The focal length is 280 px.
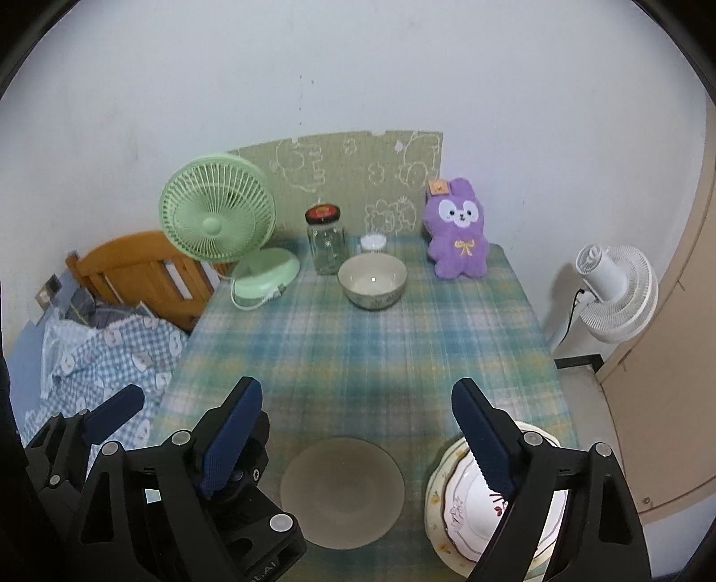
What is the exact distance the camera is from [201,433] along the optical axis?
74mm

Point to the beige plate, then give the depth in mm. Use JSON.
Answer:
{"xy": [342, 492], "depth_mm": 250}

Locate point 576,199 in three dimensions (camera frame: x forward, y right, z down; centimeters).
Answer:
(53.0, 59.9, -29.0)

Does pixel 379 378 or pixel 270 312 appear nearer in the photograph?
pixel 379 378

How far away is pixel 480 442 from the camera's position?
8.4 centimetres

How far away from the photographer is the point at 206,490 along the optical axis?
0.059 m

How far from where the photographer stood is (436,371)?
41.8cm

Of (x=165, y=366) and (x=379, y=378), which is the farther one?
(x=165, y=366)

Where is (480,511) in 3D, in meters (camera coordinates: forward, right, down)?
(0.238, 0.149, 0.246)

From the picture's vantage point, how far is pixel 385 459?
0.256 m

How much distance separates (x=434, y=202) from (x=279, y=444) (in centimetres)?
53.8

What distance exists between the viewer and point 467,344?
448 millimetres

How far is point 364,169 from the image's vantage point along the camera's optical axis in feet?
1.857

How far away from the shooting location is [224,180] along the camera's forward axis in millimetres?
355

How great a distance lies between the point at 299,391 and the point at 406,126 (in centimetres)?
55.3

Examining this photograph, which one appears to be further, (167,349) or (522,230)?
(167,349)

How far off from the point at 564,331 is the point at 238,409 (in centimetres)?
88.7

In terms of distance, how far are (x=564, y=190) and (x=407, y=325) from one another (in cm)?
56.5
